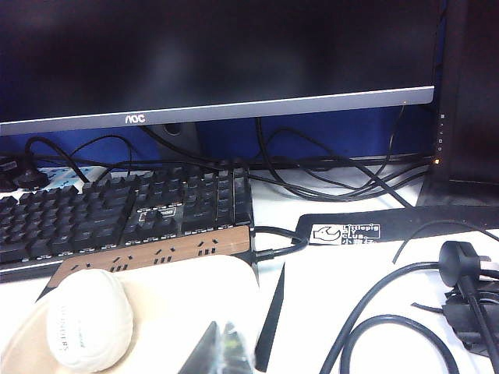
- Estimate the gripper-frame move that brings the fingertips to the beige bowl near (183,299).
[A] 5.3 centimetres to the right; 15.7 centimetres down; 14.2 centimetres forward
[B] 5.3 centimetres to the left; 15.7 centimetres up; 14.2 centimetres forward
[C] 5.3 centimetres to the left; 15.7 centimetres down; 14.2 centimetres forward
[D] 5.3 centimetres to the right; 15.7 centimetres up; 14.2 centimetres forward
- C
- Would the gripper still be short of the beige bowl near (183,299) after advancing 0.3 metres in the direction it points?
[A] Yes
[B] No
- B
